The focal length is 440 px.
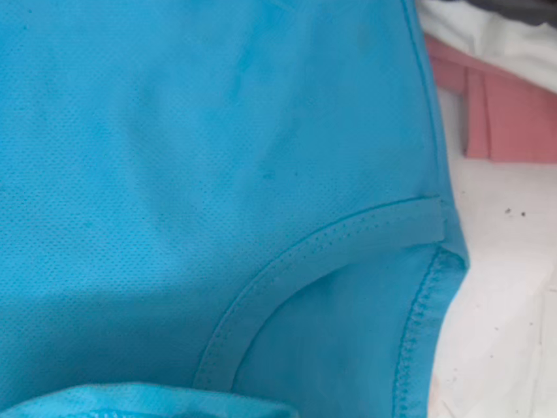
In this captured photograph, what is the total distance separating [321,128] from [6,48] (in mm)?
107

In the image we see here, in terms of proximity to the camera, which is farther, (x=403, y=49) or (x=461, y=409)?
(x=461, y=409)

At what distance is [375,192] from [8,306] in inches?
5.22

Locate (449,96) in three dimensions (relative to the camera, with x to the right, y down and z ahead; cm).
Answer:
(6.2, -3.7, 15.8)

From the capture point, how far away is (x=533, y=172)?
159mm

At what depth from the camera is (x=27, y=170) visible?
0.513ft

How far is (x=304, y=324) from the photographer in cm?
15.9

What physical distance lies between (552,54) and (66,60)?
15.5 cm

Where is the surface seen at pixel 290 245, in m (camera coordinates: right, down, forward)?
(0.005, 0.013, 0.155)

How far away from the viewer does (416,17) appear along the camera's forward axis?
13.8cm

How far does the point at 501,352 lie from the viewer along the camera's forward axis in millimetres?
162

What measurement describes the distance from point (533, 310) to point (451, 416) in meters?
0.050

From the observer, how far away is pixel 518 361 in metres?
0.162

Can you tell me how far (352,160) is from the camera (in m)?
0.151

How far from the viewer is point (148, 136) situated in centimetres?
15.5

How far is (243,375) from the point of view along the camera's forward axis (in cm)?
15.9

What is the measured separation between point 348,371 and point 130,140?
0.109 metres

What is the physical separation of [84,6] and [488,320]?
17.7cm

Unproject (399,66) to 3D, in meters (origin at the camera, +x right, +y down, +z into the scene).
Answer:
(0.040, -0.042, 0.144)
